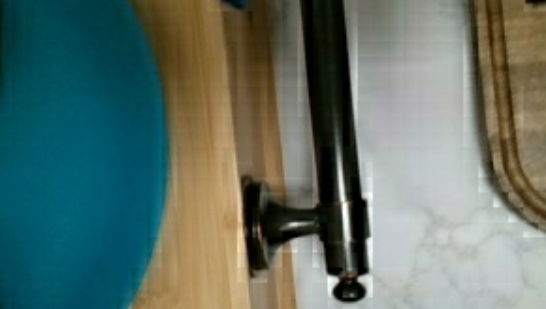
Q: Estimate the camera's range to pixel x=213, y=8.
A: 24.4cm or so.
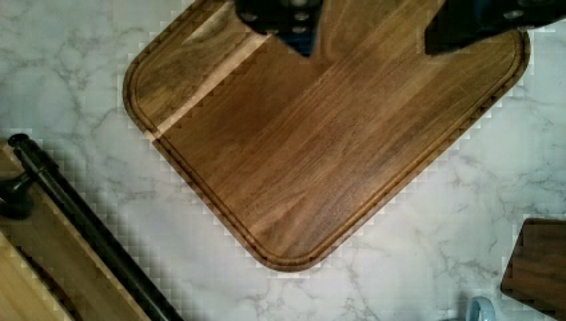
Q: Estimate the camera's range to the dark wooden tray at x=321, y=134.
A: 44.9cm or so.
